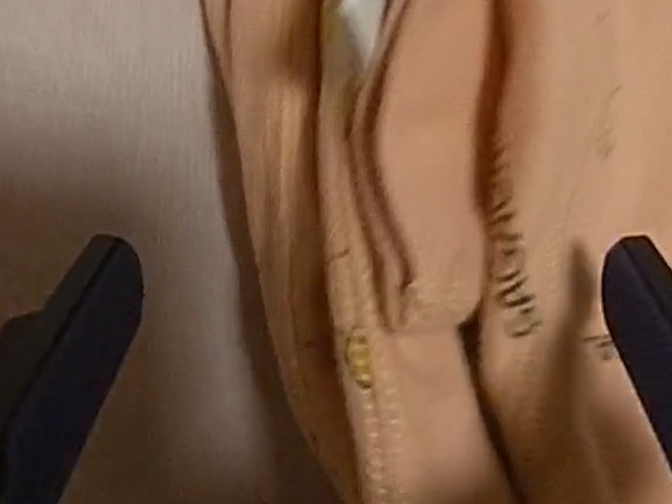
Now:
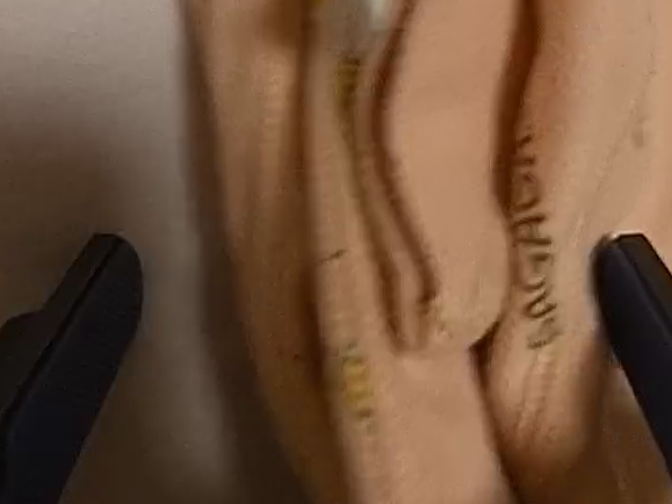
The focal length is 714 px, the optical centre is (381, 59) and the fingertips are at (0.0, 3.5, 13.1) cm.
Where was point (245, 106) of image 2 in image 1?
[263, 132]
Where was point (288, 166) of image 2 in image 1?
[301, 181]
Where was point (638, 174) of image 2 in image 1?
[607, 181]
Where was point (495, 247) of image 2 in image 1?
[471, 243]
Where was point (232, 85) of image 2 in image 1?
[251, 114]
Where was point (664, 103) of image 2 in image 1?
[637, 118]
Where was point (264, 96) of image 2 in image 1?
[279, 123]
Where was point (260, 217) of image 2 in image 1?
[278, 226]
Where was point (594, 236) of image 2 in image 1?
[569, 235]
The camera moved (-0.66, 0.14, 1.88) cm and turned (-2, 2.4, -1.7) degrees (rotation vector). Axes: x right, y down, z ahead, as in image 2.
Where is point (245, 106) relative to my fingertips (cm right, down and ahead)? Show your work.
Match in image 1: (263, 132)
Lens distortion: too large to triangulate
Depth by eye ≈ 11.5 cm
Right of the camera = (x - centre x) × depth / focal length = (245 - 381) × 11.5 / 714 = -2.2 cm
Down from the camera = (y - centre y) × depth / focal length = (106 - 59) × 11.5 / 714 = 0.8 cm
Offset = (right, down, depth) - fingertips = (-2.2, 0.8, 11.5) - (0.0, 3.5, 13.1) = (-2.2, -2.7, -1.6) cm
If I closed now, would that point be between the fingertips? no
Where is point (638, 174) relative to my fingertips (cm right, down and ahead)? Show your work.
Match in image 1: (607, 181)
Lens distortion: large, but it mostly cancels out here
With the camera's turn undone = (607, 181) rotated by (2, -2.4, 1.7) degrees = (570, 160)
Disparity in x = 570 - 638 = -68 px
Pixels from centre = 570 - 381 = 189 px
Depth = (focal length × move right - pixels from centre × move ahead) / disparity = (714 × (-0.66) - 189 × 1.88) / (-68) = (-471.24 - 355.32) / (-68) = -826.56 / (-68) = 12.2 cm
Right of the camera ≈ 4.6 cm
Down from the camera ≈ 2.1 cm
Offset = (right, down, depth) - fingertips = (4.6, 2.1, 12.2) - (0.0, 3.5, 13.1) = (4.6, -1.4, -0.9) cm
If I closed now, would that point be between the fingertips? maybe
